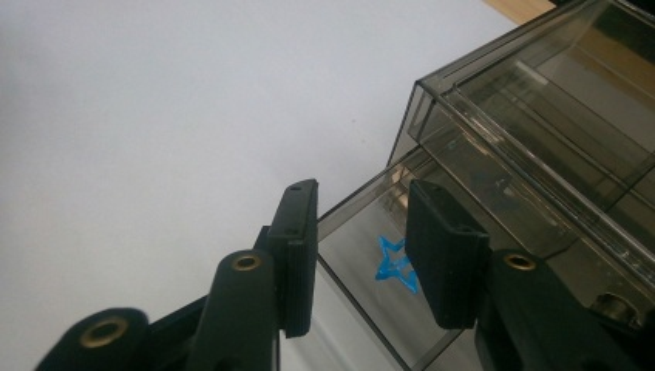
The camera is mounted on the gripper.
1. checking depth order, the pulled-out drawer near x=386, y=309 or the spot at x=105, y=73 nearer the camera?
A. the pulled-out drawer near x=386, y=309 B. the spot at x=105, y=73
A
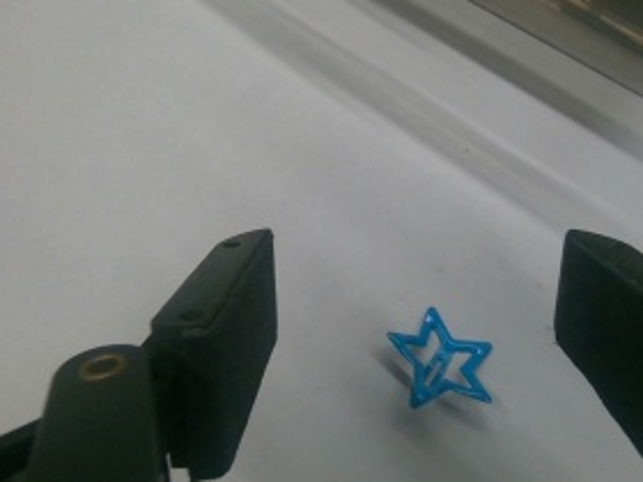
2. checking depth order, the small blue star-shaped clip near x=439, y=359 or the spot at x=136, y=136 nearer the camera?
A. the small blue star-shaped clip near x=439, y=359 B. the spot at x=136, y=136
A
